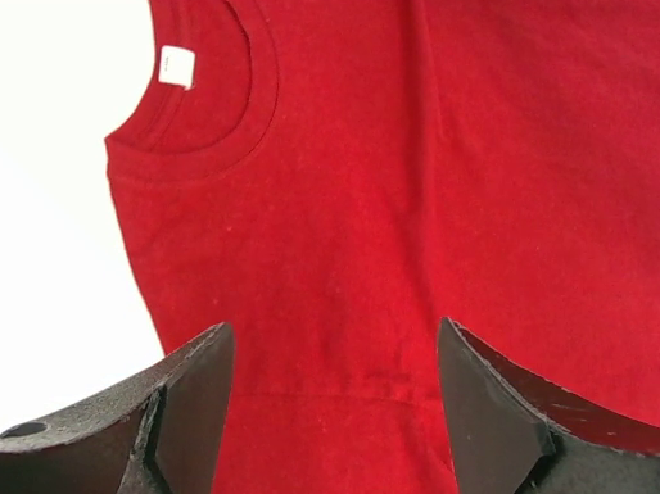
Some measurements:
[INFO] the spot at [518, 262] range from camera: 40.2 cm
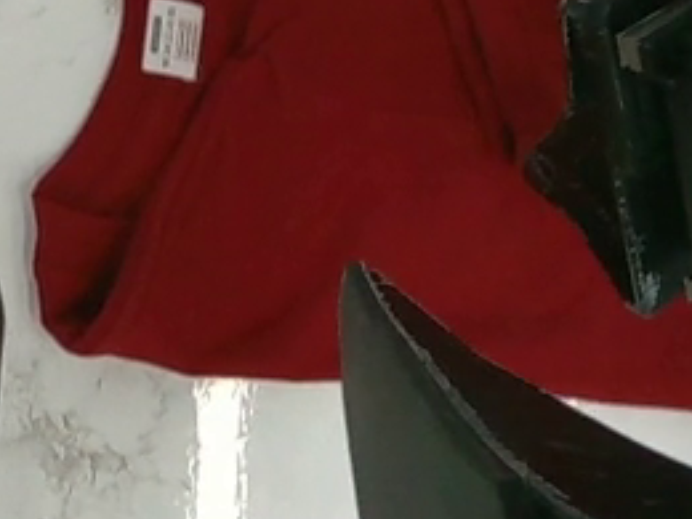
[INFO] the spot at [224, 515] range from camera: 35.4 cm
